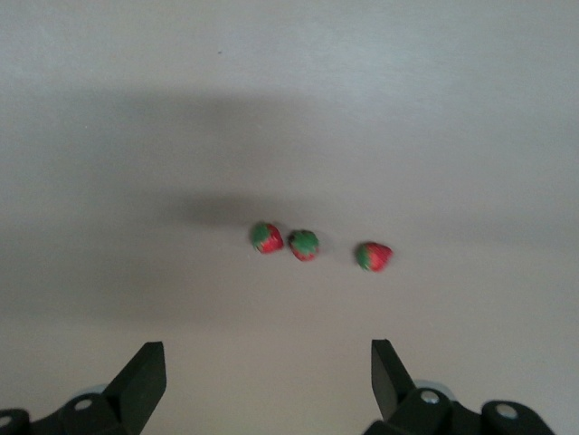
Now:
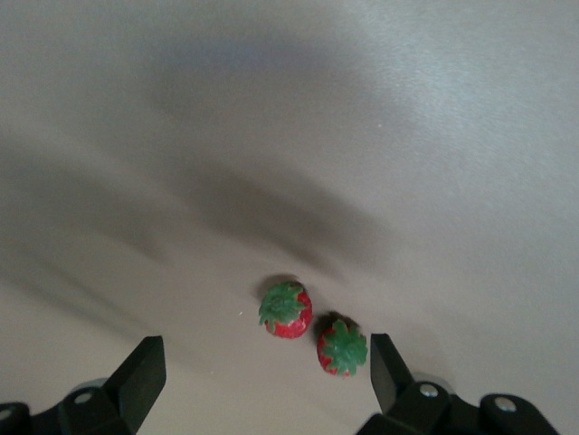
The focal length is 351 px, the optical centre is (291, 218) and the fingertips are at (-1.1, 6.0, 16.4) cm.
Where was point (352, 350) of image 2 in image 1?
[306, 240]
